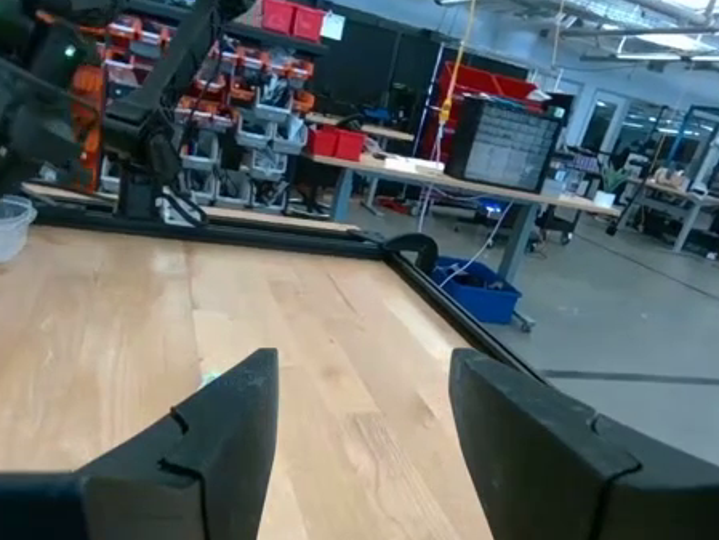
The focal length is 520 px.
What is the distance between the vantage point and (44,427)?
305 mm

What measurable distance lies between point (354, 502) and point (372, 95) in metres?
4.015

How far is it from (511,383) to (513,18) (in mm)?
5606

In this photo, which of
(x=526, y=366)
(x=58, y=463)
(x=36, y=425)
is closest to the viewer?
(x=58, y=463)

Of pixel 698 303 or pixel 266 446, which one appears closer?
pixel 266 446

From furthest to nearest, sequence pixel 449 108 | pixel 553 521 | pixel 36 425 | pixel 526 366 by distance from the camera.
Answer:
1. pixel 449 108
2. pixel 526 366
3. pixel 36 425
4. pixel 553 521

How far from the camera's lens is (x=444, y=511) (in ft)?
1.081

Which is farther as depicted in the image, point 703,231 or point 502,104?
point 703,231

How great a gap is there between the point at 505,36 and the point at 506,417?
557.9 centimetres

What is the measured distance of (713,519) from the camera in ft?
0.155

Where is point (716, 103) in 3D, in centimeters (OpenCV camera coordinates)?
(341.5, -160.0, 531.4)

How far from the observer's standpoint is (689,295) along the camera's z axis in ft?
14.306

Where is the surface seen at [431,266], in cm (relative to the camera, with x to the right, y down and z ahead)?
(11.1, -0.5, 83.3)

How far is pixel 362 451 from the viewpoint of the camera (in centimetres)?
36.4

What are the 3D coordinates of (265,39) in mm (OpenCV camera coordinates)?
(-371, -896, 2001)

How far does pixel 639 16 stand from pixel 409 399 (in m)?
5.772

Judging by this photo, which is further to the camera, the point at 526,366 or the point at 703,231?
the point at 703,231

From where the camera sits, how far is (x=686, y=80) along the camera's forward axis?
5.234m

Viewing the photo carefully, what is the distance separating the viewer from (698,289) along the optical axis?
4.654 m

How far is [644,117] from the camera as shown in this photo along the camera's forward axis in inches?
208.89

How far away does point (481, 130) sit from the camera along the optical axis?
2.446 metres

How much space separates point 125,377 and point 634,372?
2792 millimetres

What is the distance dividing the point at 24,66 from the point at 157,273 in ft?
0.781
